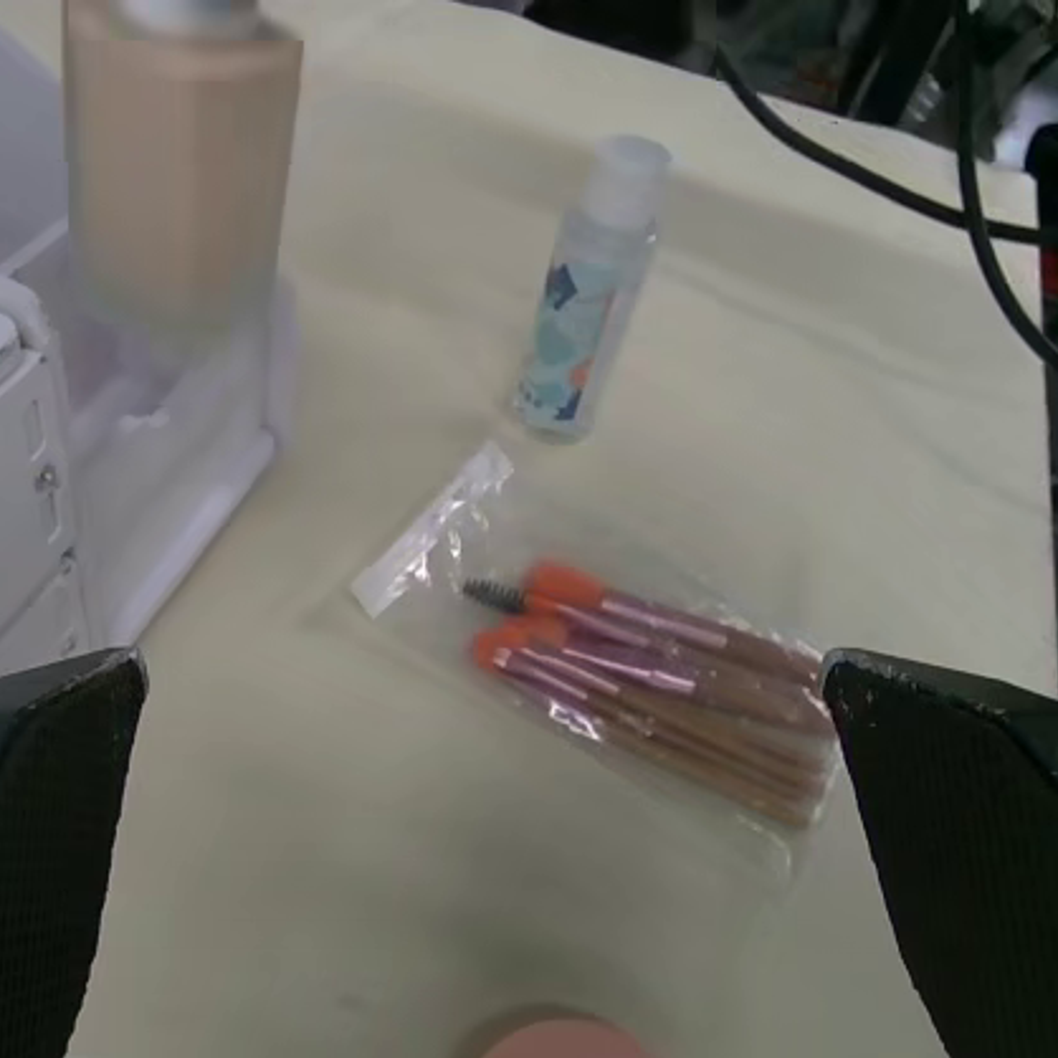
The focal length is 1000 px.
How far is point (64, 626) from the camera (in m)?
0.23
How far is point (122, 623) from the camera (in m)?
0.27
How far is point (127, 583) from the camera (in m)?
0.26
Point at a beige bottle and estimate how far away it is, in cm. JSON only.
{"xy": [180, 87], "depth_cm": 18.3}
